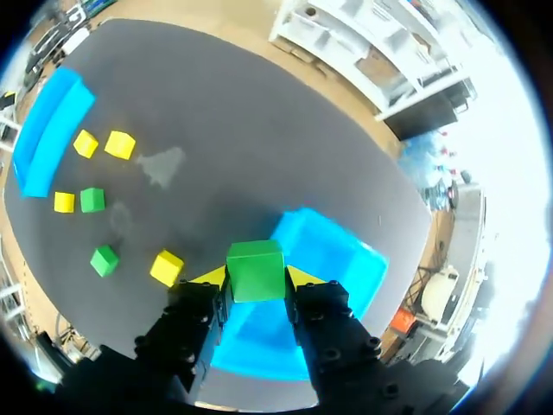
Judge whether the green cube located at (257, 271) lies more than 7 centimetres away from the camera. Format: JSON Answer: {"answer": true}
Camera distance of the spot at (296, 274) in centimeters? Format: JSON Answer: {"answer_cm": 9.8}
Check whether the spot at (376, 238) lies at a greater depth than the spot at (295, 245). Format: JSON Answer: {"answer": true}
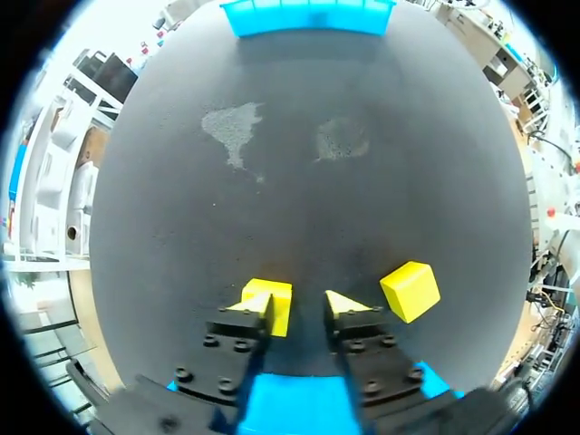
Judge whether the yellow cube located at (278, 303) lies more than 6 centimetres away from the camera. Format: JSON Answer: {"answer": true}
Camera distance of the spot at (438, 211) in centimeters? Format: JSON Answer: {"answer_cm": 13.2}
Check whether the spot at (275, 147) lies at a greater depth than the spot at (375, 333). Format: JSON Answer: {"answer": true}
